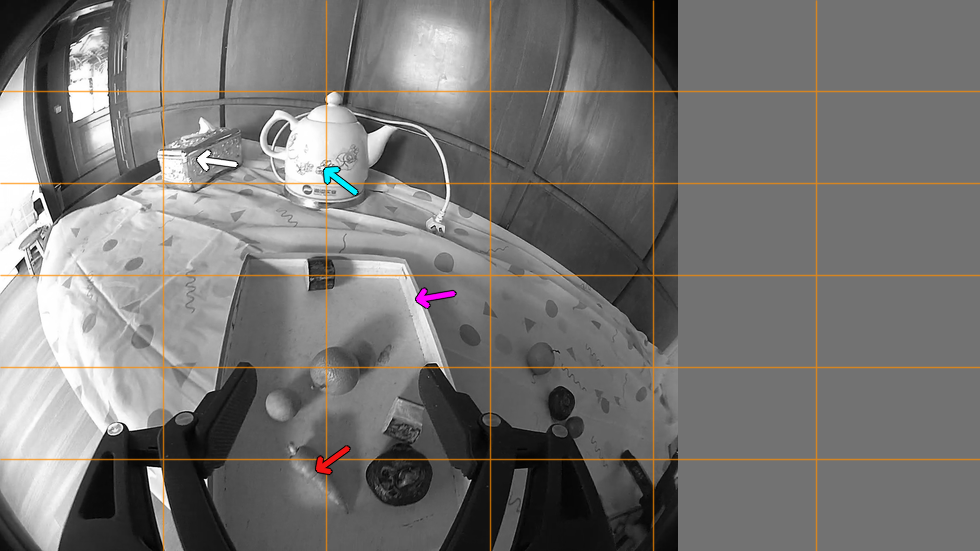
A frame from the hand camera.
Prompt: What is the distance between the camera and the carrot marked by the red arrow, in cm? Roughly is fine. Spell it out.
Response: fifteen centimetres

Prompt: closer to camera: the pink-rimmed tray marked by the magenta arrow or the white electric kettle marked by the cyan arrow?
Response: the pink-rimmed tray

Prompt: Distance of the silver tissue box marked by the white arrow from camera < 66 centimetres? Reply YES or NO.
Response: YES

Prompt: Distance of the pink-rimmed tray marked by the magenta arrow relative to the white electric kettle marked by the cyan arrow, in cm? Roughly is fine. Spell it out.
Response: twenty-five centimetres

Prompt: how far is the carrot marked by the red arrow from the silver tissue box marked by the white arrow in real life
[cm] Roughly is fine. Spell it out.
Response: fifty-three centimetres

